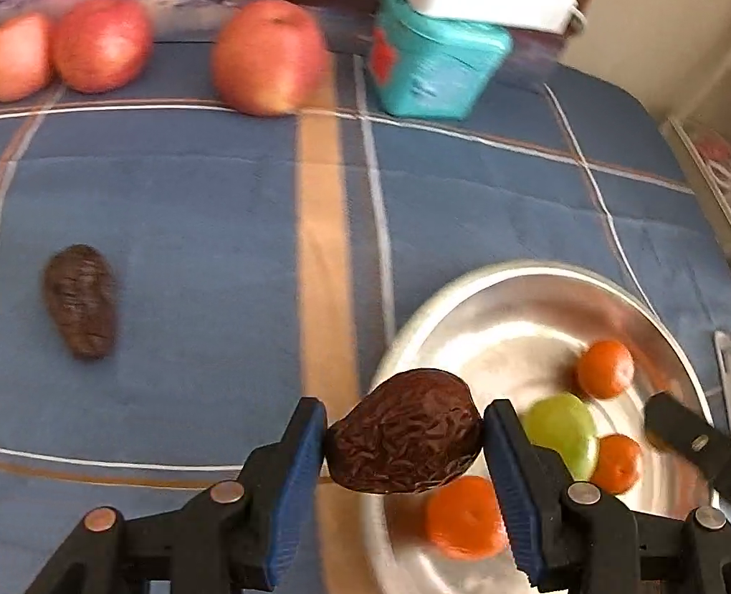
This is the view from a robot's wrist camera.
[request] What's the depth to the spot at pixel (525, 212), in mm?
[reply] 285 millimeters
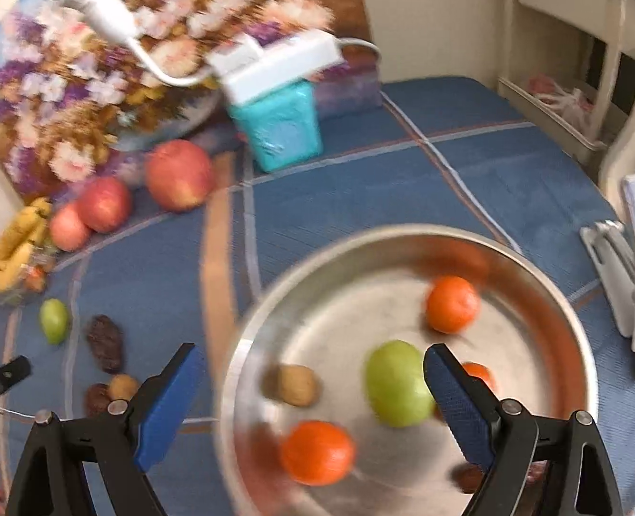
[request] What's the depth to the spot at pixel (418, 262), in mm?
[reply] 196 millimeters
